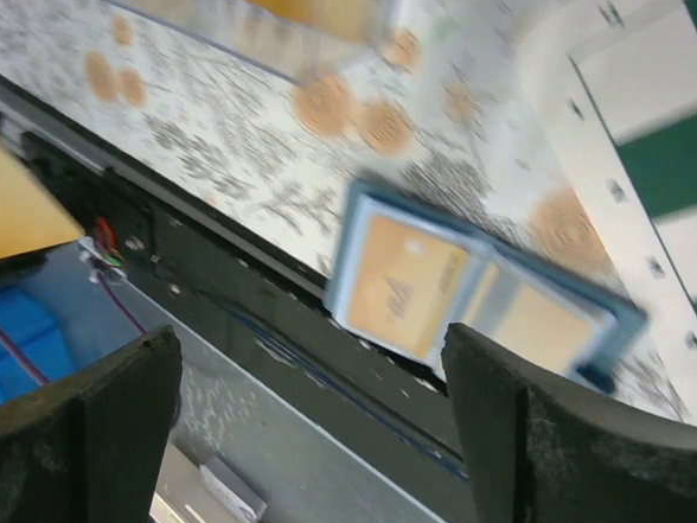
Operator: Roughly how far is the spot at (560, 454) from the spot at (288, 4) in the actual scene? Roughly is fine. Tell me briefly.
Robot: Just about 10 inches.
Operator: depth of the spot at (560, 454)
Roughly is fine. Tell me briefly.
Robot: Roughly 3 inches from the viewpoint.
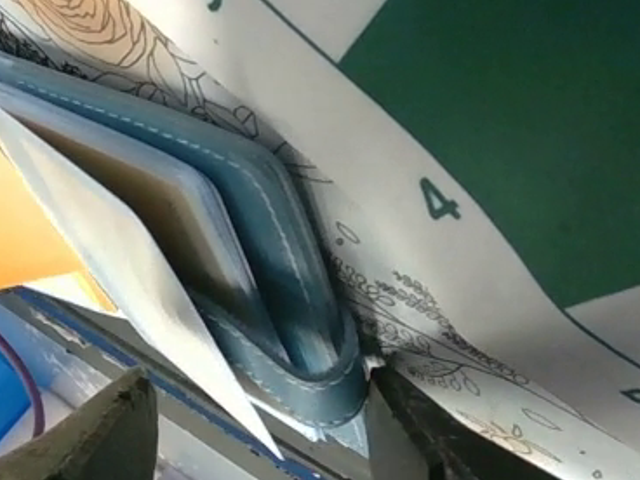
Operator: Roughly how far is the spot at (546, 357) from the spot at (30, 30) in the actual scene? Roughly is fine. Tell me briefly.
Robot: Just about 4 inches.
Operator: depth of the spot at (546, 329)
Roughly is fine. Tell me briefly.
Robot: Roughly 4 inches from the viewpoint.
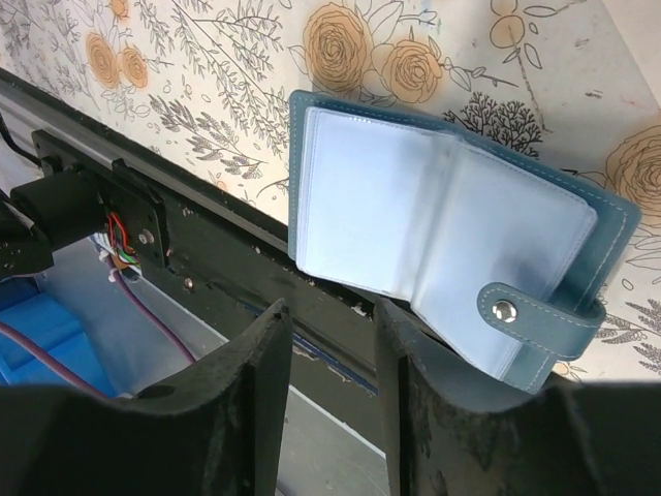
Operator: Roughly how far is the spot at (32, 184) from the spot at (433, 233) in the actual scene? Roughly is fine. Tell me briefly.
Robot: Just about 14 inches.
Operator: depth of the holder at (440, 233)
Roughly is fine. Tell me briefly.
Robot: Roughly 8 inches from the viewpoint.
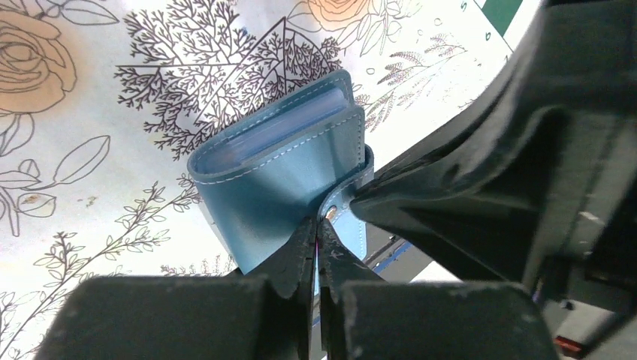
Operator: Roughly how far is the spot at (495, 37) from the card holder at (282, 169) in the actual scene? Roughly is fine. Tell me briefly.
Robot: Just about 7 inches.
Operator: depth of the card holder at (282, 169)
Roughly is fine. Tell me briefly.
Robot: Roughly 5 inches from the viewpoint.
